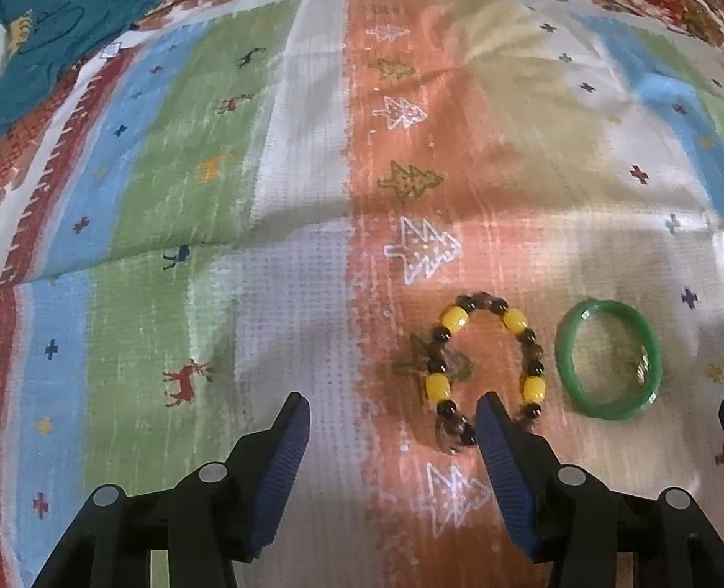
Q1. Give an estimate of the distance between the spot at (x=521, y=508) and the striped cloth at (x=323, y=222).
A1. 0.186 meters

Q2. Tell me how far it is between the spot at (x=148, y=158) and the spot at (x=154, y=192).
A2. 0.048 meters

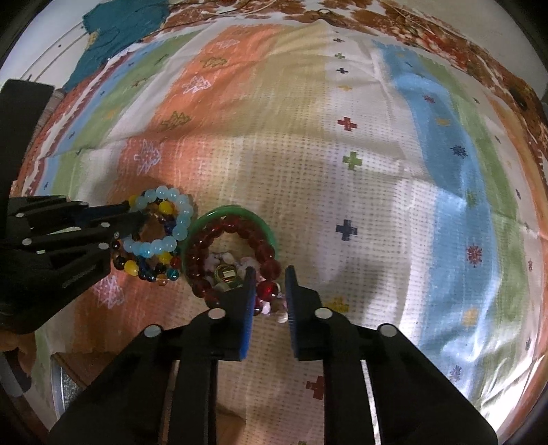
Q3. Give an estimate of the distance between the striped cloth at (x=342, y=170) and the spot at (x=336, y=257).
A3. 0.068 meters

Q4. Tell me how far it is between the spot at (x=369, y=340) and the spot at (x=339, y=239).
A4. 0.088 meters

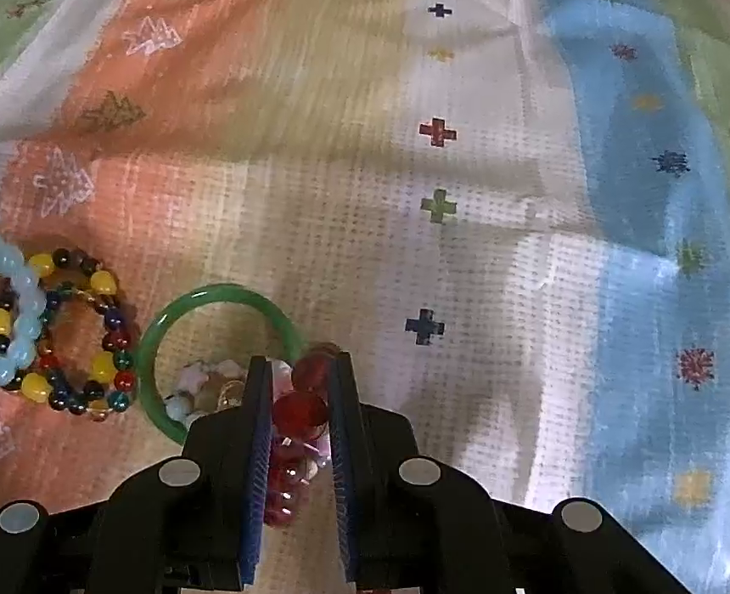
Q5. Give an estimate of the distance between the spot at (x=91, y=46) and the spot at (x=263, y=3).
A5. 0.124 meters

Q6. Tell me how far it is between the spot at (x=685, y=517) and the spot at (x=272, y=171).
A6. 0.256 meters

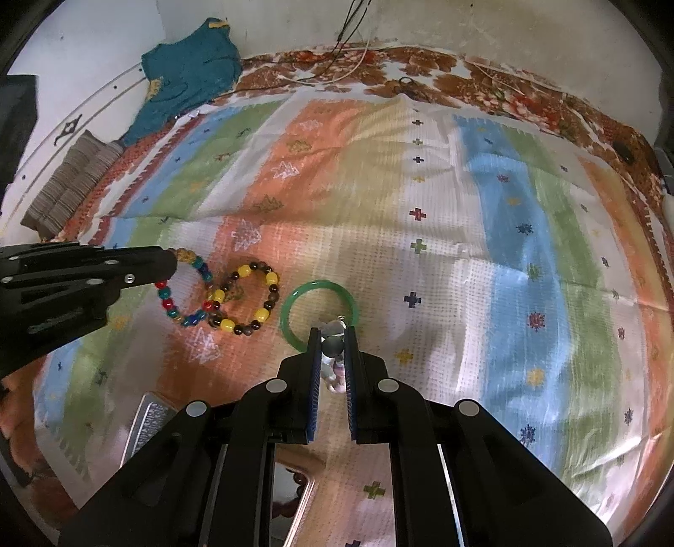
Q7. Give an estimate of the distance between the spot at (x=302, y=322) and the metal tray at (x=147, y=424).
A7. 0.173 meters

Q8. Tell me how far it is between the spot at (x=377, y=170) and the spot at (x=217, y=383).
A8. 0.322 meters

